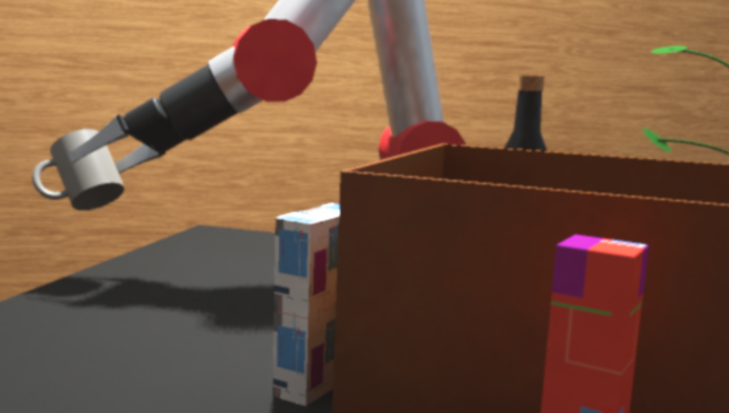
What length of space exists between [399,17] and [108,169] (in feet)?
1.452

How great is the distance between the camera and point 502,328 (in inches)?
22.36

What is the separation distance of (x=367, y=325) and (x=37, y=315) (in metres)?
0.483

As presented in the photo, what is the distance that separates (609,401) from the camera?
0.452m

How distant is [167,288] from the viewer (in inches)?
40.00

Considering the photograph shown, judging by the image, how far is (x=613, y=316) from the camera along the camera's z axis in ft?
1.460

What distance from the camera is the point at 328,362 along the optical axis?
0.699 metres

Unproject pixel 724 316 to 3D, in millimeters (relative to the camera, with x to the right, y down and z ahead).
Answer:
(243, 74, 510)

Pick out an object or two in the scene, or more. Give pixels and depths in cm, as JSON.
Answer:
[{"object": "mug", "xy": [82, 174], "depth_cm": 97.9}, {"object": "box", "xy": [587, 387], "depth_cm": 45.9}]

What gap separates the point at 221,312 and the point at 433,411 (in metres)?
0.403

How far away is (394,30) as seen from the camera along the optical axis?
3.412 ft

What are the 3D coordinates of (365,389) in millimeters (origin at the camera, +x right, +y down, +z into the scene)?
(1, 152, 618)

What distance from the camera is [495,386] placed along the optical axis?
22.70 inches

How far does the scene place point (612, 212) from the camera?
0.527 metres
